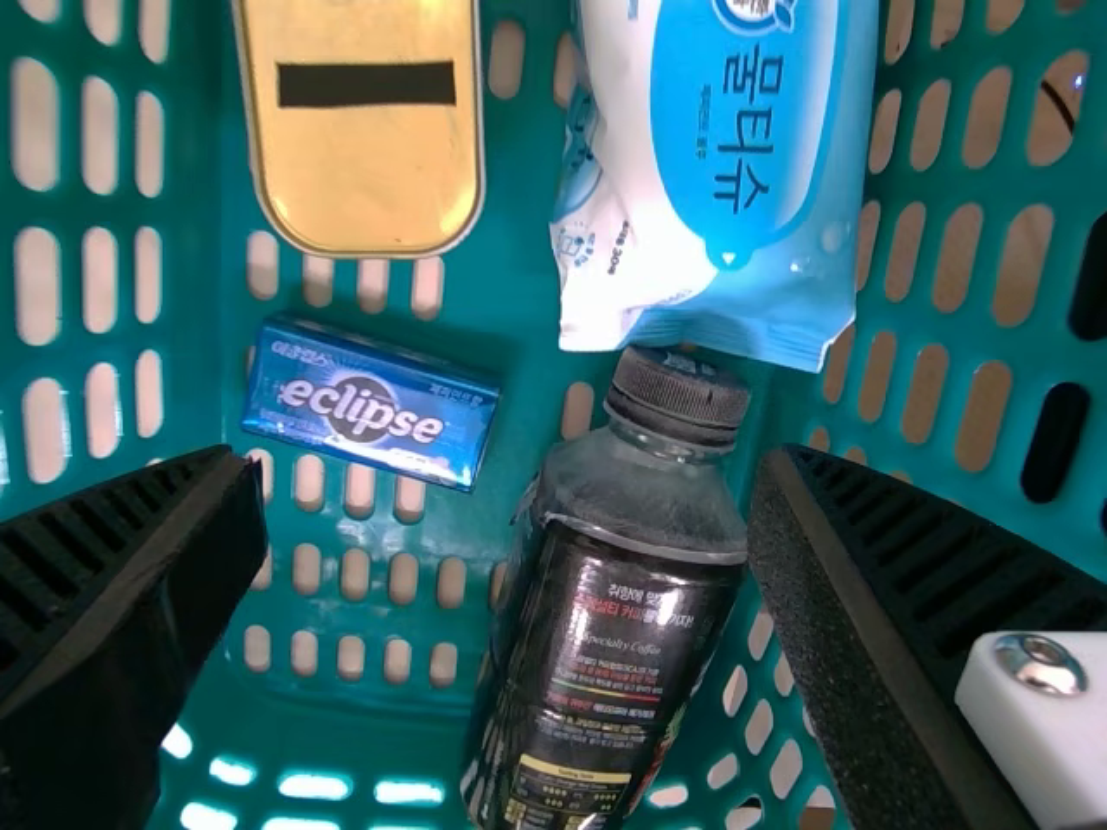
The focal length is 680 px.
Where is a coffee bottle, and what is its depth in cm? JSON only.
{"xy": [632, 642], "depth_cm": 18.7}
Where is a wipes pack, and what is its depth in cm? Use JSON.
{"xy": [744, 192], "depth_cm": 16.9}
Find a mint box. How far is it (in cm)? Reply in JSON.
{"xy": [372, 407], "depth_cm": 21.1}
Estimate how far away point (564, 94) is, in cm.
20.9
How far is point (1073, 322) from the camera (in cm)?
13.2
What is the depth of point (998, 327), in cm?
14.8
